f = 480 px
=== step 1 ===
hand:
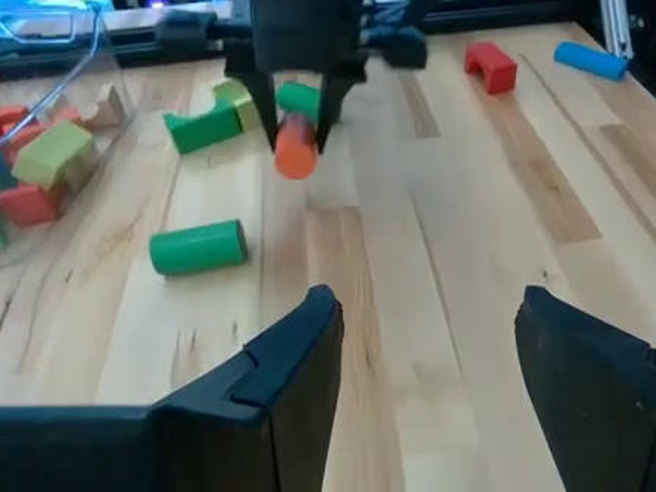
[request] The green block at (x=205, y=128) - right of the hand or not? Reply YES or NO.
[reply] NO.
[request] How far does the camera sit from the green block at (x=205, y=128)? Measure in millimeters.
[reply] Roughly 447mm.
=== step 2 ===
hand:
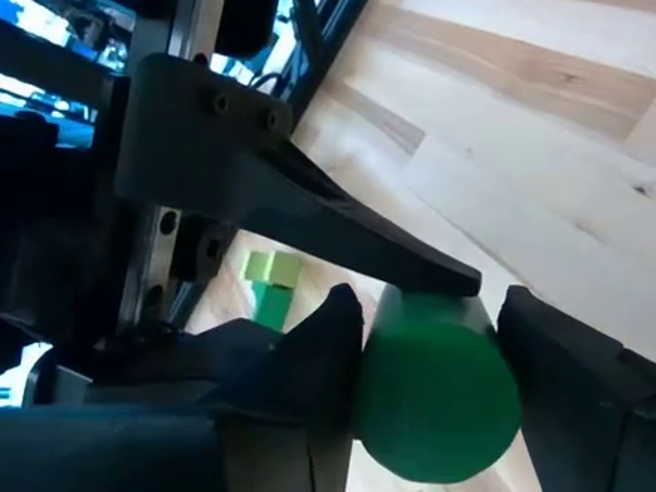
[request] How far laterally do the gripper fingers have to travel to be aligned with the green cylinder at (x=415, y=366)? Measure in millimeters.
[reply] 4mm left.
